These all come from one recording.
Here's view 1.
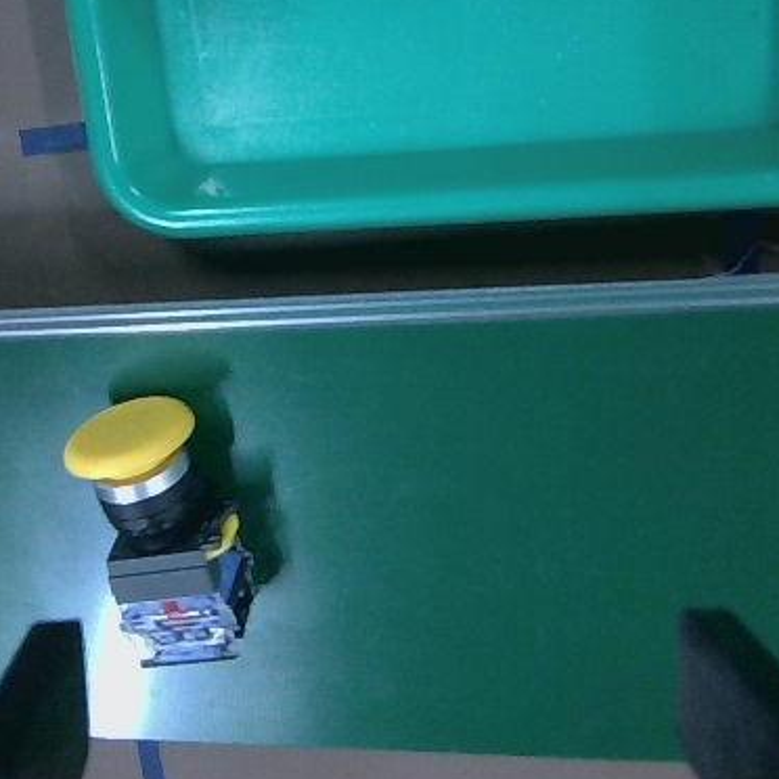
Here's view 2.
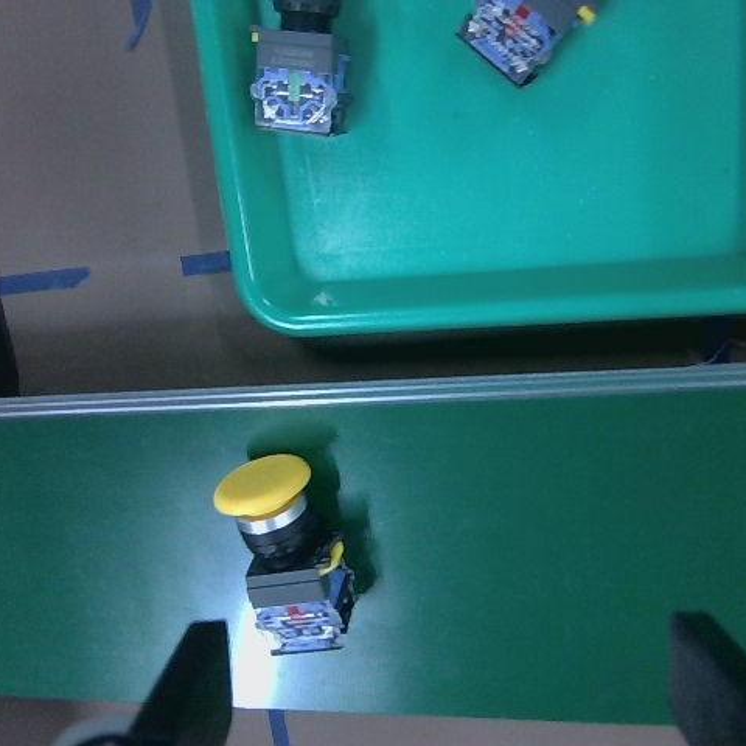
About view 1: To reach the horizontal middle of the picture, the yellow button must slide right.
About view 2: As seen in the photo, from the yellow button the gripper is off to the right.
